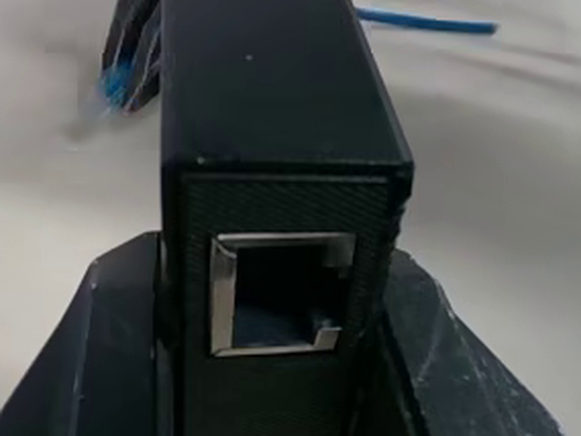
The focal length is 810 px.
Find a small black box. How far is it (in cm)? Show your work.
Position in the image: (286, 155)
Edges: (163, 237), (395, 234)
Size in pixels = √((395 - 163)² + (237 - 234)²) = 232 px
Physical size ≈ 1.9 cm
Depth = focal length × physical size / size in pixels = 810 × 1.9 / 232 = 6.6 cm
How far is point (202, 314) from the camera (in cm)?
7.0
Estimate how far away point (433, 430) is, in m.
0.063
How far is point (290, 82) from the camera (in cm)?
7.1
